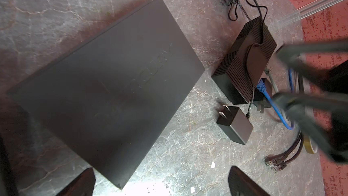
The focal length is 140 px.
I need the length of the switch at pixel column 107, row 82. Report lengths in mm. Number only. 160
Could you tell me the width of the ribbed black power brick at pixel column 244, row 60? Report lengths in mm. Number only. 75
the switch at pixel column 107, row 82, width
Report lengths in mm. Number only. 101
